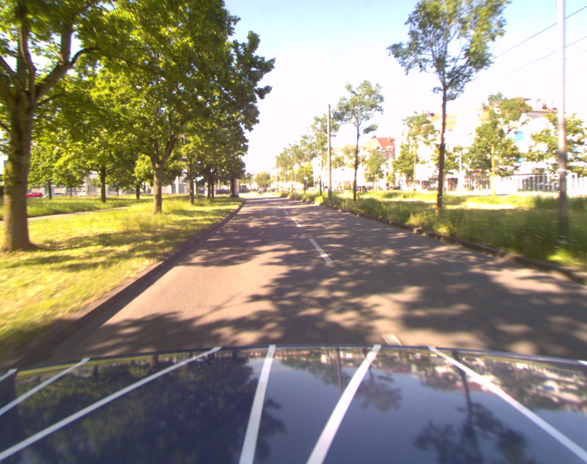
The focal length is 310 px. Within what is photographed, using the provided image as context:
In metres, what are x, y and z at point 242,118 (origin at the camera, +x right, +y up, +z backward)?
(-2.55, 5.60, -14.70)

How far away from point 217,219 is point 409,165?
57.1 metres

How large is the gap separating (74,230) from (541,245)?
1388cm

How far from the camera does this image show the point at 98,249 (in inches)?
311

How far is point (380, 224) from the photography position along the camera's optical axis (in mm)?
12838

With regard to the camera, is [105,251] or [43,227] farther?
[43,227]

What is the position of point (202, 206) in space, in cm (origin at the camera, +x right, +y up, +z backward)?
(-794, 222, -2617)

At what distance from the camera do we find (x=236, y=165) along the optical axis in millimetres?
32490

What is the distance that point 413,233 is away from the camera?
10012 millimetres

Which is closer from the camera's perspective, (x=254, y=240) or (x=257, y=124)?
(x=254, y=240)

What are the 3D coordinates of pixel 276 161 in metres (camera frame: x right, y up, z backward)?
(-3.58, 13.79, -58.96)

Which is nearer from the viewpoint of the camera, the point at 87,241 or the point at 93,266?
the point at 93,266

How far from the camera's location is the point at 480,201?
20557 mm

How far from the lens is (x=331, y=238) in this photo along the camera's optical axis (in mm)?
10099

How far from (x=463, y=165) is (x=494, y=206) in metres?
48.2

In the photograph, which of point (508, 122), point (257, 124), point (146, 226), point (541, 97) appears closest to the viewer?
point (146, 226)

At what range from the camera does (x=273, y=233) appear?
37.4 ft

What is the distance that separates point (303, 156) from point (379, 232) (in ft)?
96.9

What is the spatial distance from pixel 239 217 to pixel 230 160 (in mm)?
15402

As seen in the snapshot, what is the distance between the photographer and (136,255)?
7166mm

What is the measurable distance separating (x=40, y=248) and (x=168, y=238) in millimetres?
3316

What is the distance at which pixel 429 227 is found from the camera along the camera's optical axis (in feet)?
31.6

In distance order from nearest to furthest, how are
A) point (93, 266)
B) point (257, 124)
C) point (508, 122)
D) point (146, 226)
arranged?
point (93, 266) < point (146, 226) < point (257, 124) < point (508, 122)
